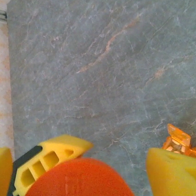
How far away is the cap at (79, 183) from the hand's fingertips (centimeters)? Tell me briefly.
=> The cap at (79, 183) sits 2.1 centimeters from the gripper's fingertips.
